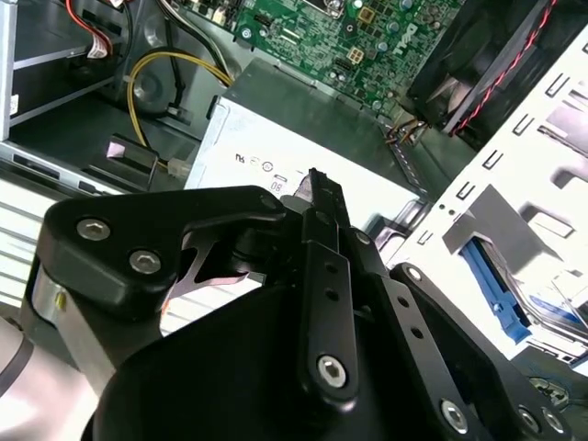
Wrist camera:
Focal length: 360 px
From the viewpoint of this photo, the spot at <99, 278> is 6.8 centimetres away.
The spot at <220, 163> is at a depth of 21.8 centimetres.
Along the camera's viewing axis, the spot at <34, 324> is 8.1 centimetres out.
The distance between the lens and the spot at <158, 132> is 34.4 centimetres.
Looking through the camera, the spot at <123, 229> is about 7.8 centimetres away.
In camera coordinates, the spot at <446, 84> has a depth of 23.6 centimetres.
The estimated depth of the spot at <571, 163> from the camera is 36.5 centimetres.
